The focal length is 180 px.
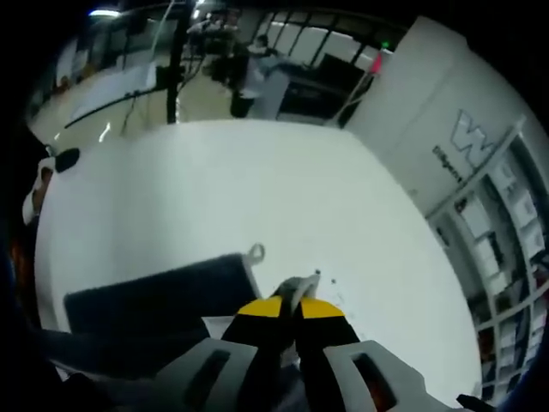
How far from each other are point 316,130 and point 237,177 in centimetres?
42.4

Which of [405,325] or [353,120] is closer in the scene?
[405,325]

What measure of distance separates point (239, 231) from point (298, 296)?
7.91 inches

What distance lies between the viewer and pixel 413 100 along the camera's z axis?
1.478 m

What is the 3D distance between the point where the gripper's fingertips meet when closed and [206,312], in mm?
146

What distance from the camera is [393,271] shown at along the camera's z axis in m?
0.358

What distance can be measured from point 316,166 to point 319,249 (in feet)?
0.804

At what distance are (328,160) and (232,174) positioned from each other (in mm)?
301

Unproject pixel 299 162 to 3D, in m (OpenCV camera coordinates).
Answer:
(0.036, -0.132, 0.458)

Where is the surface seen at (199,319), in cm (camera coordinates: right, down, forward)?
(-10.8, 13.3, 18.0)

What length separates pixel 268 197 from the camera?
350 millimetres

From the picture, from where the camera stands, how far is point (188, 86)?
2.042m

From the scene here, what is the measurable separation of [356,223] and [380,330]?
0.802 feet

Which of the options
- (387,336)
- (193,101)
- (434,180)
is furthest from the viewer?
(193,101)

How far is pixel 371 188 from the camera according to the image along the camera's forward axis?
0.526 metres

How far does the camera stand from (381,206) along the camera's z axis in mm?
491

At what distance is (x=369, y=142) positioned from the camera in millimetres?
2136

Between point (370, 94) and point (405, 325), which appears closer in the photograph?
point (405, 325)

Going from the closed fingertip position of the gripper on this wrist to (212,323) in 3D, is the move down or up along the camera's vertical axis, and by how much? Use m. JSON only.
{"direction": "down", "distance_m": 0.077}

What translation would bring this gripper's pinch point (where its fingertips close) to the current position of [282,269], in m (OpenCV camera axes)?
(-0.016, 0.032, 0.147)

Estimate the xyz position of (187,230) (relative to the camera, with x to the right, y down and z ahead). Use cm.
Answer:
(-15.3, 2.6, 25.2)

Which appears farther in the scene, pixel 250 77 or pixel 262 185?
pixel 250 77

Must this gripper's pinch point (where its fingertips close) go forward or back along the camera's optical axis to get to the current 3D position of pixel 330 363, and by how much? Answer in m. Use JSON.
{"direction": "back", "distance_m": 0.080}

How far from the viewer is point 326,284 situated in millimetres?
285

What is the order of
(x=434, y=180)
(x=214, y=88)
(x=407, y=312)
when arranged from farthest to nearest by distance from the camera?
(x=214, y=88) → (x=434, y=180) → (x=407, y=312)

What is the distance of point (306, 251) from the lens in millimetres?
310

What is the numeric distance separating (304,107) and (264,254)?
215.1cm
